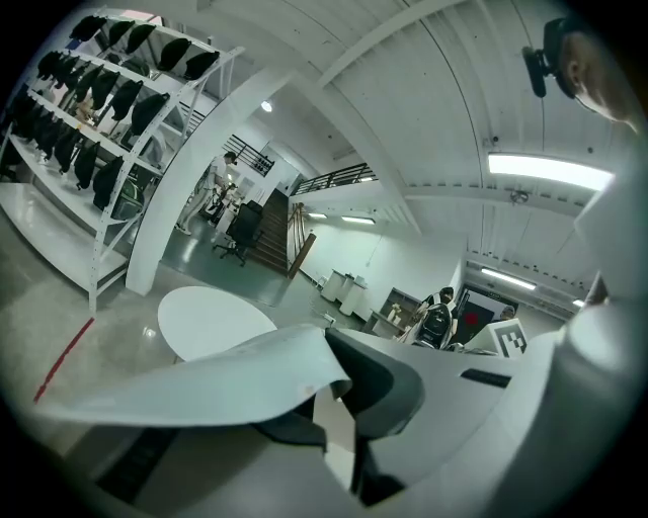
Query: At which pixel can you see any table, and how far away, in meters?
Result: (208, 319), 0.5 meters
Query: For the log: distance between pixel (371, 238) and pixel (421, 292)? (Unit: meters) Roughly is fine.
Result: 2.0 meters
